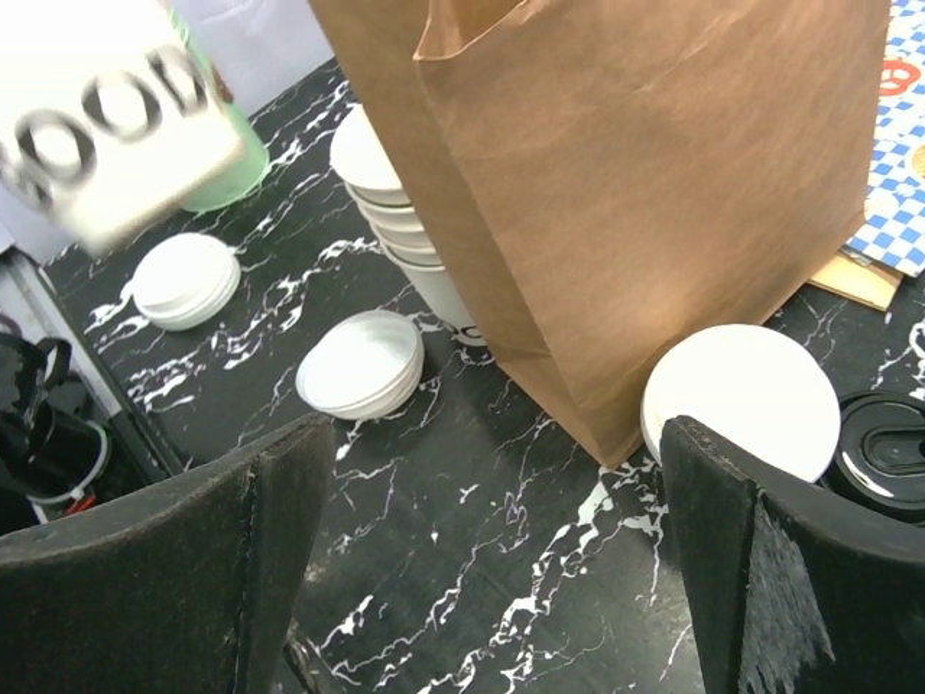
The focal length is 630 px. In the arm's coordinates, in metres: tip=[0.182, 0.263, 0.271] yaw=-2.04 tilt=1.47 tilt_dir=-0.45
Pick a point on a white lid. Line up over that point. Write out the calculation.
White lid: at (739, 379)
Spot straight below the gripper: (598, 629)
Error right in the picture ≈ 0.085 m
Error up in the picture ≈ 0.086 m
Picture right, in the arm's axes = (cos(yaw), sin(yaw)) = (cos(-2.04), sin(-2.04)) = (-0.452, -0.892)
Picture up, in the arm's axes = (-sin(yaw), cos(yaw)) = (0.892, -0.452)
Move = error right * picture right + error up * picture up = 0.085 * (-0.452, -0.892) + 0.086 * (0.892, -0.452) = (0.038, -0.115) m
New position = tip + move = (0.182, 0.263) + (0.038, -0.115) = (0.220, 0.148) m
Distance to move = sqrt(0.038^2 + (-0.115)^2) = 0.121 m
Lined up to begin with (within 0.02 m)? 0.121 >= 0.02, so no
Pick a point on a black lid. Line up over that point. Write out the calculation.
Black lid: at (901, 470)
Spot straight below the gripper: (598, 629)
Error right in the picture ≈ 0.178 m
Error up in the picture ≈ 0.069 m
Picture right, in the arm's axes = (cos(yaw), sin(yaw)) = (cos(-2.04), sin(-2.04)) = (-0.452, -0.892)
Picture up, in the arm's axes = (-sin(yaw), cos(yaw)) = (0.892, -0.452)
Move = error right * picture right + error up * picture up = 0.178 * (-0.452, -0.892) + 0.069 * (0.892, -0.452) = (-0.019, -0.190) m
New position = tip + move = (0.182, 0.263) + (-0.019, -0.190) = (0.163, 0.073) m
Distance to move = sqrt((-0.019)^2 + (-0.190)^2) = 0.191 m
Lined up to begin with (within 0.02 m)? 0.191 >= 0.02, so no
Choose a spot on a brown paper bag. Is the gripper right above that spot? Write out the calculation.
Brown paper bag: at (629, 138)
Spot straight below the gripper: (598, 629)
Error right in the picture ≈ 0.043 m
Error up in the picture ≈ 0.108 m
Picture right, in the arm's axes = (cos(yaw), sin(yaw)) = (cos(-2.04), sin(-2.04)) = (-0.452, -0.892)
Picture up, in the arm's axes = (-sin(yaw), cos(yaw)) = (0.892, -0.452)
Move = error right * picture right + error up * picture up = 0.043 * (-0.452, -0.892) + 0.108 * (0.892, -0.452) = (0.077, -0.087) m
New position = tip + move = (0.182, 0.263) + (0.077, -0.087) = (0.259, 0.176) m
Distance to move = sqrt(0.077^2 + (-0.087)^2) = 0.116 m
Lined up (within 0.02 m)? 0.116 >= 0.02, so no
